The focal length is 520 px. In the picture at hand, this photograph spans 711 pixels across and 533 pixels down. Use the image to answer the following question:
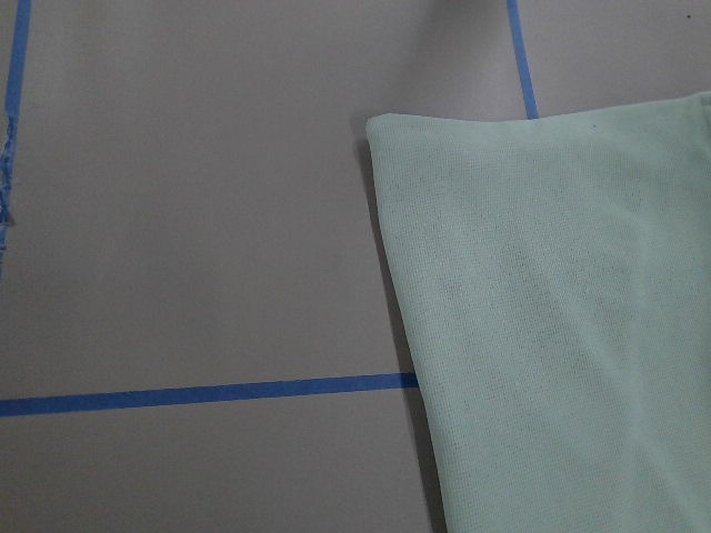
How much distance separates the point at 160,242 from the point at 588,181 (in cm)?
33.6

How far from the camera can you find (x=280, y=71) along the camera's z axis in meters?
0.406

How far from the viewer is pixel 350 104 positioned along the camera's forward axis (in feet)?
1.340

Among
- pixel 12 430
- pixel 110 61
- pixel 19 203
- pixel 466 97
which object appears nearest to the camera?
pixel 12 430

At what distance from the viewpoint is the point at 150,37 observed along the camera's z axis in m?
0.396

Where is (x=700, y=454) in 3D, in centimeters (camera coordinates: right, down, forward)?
(24.8, 13.4, 37.1)

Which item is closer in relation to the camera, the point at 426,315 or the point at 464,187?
the point at 426,315

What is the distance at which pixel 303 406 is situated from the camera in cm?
33.8

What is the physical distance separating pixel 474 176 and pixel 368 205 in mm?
91

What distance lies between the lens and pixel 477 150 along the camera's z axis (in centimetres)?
41.5

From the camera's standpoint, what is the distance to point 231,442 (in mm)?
326

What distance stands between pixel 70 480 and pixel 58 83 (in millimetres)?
273

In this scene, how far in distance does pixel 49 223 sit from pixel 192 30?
0.604 feet

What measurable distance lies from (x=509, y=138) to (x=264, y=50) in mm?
209

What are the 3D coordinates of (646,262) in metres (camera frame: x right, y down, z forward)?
(0.231, -0.006, 0.411)

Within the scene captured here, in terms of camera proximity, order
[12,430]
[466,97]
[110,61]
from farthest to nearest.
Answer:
[466,97], [110,61], [12,430]

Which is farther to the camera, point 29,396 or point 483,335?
point 483,335

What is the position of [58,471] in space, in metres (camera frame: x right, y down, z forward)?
(-0.177, 0.120, 0.306)

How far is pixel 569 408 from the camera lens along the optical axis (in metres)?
0.366

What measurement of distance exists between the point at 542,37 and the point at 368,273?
0.276 m

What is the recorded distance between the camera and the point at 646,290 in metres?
0.403

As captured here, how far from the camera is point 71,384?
1.051 feet

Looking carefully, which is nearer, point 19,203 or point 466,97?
point 19,203
